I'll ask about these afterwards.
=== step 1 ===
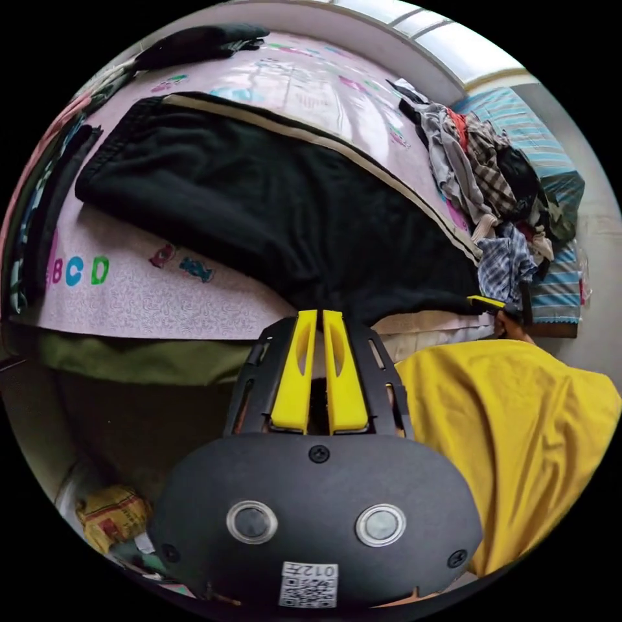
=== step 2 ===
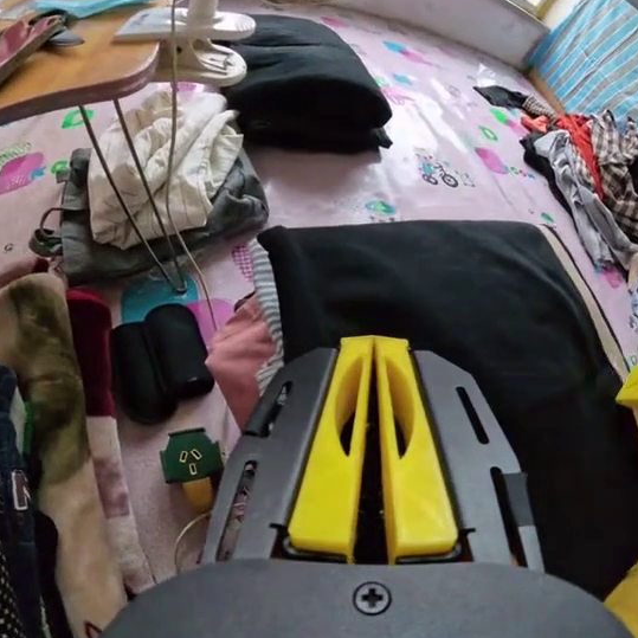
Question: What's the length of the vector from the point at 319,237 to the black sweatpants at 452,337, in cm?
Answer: Looks like 11 cm.

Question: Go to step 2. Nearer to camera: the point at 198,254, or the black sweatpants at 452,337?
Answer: It looks like the black sweatpants at 452,337 is nearer.

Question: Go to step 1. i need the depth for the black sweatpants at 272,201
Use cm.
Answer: I'd say 23 cm.

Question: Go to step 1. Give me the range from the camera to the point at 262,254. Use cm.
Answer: I'd estimate 21 cm.

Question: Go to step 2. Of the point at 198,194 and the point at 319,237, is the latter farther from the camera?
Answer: No

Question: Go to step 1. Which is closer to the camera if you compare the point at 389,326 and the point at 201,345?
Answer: Should be the point at 201,345.

